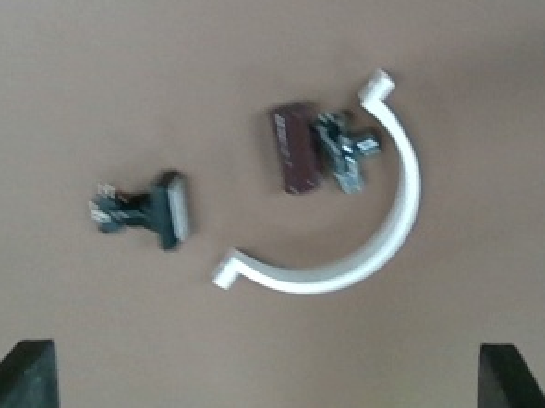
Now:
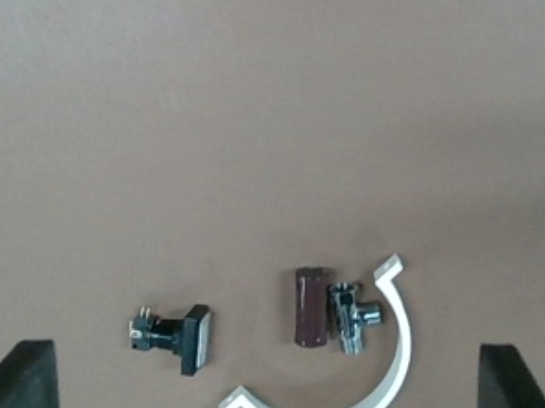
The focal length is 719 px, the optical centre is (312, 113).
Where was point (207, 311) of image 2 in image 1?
[176, 175]
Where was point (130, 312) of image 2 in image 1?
[87, 193]
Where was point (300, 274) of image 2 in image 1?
[275, 113]
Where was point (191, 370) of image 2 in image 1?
[171, 243]
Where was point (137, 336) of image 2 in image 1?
[103, 219]
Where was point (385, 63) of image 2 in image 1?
out of view
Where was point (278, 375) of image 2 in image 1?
[273, 230]
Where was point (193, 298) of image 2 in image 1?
[156, 163]
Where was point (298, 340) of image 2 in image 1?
[287, 188]
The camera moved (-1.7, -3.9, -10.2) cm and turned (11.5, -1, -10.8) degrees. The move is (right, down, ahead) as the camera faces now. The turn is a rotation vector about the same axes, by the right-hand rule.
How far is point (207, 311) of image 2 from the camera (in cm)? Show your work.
In image 1: (176, 175)
Lens distortion: small
Corrected for the turn = (176, 175) rotated by (-11.5, 1, 10.8) degrees = (161, 297)
Shift in x = 161 - 207 = -46 px
Pixels from centre = 161 - 312 = -151 px
Depth = (focal length × move right - pixels from centre × move ahead) / shift = (719 × (-1.7) - (-151) × (-10.2)) / (-46) = (-1222.3 - 1540.2) / (-46) = -2762.5 / (-46) = 60.1 cm
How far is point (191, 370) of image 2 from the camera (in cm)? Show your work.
In image 1: (171, 243)
Lens distortion: small
Corrected for the turn = (171, 243) rotated by (-11.5, 1, 10.8) degrees = (140, 368)
Shift in x = 140 - 191 = -51 px
Pixels from centre = 140 - 312 = -172 px
Depth = (focal length × move right - pixels from centre × move ahead) / shift = (719 × (-1.7) - (-172) × (-10.2)) / (-51) = (-1222.3 - 1754.4) / (-51) = -2976.7 / (-51) = 58.4 cm
